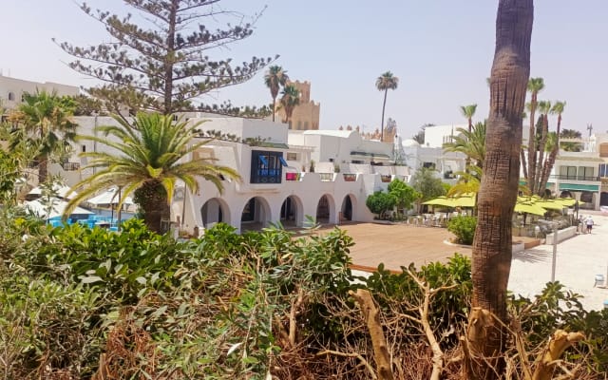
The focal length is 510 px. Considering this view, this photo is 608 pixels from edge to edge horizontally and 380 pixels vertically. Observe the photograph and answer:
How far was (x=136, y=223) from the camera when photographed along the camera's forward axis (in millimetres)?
6879

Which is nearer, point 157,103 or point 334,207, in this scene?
point 157,103

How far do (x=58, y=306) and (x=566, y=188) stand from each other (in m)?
53.4

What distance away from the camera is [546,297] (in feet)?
13.4

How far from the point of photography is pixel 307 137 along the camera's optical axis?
34.4 metres

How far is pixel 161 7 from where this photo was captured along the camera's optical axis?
1912cm

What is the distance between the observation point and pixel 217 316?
10.2 ft

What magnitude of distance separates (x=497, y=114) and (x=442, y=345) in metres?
2.08

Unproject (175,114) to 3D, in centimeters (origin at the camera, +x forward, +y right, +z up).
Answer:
(2189, -553, 325)

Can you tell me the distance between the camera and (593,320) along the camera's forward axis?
152 inches

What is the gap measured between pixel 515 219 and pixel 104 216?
20.4 meters

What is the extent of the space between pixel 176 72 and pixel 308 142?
52.0 feet

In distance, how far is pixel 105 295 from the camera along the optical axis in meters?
3.76

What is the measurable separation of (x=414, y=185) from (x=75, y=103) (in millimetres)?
22054

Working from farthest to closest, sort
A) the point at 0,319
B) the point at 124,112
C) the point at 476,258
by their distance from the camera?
the point at 124,112 > the point at 476,258 > the point at 0,319

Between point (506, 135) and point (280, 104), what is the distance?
43.0 metres

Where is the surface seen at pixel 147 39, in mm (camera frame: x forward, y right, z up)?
(19016, -5836, 5623)

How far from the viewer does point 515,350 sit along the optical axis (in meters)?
3.82

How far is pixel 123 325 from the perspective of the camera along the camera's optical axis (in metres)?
3.36

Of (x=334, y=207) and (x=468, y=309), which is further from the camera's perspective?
(x=334, y=207)

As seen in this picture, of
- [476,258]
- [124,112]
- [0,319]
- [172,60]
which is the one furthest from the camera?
[124,112]

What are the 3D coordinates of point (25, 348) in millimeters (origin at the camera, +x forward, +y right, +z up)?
(2988, -1636, -928)

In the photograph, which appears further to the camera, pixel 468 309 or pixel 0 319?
pixel 468 309
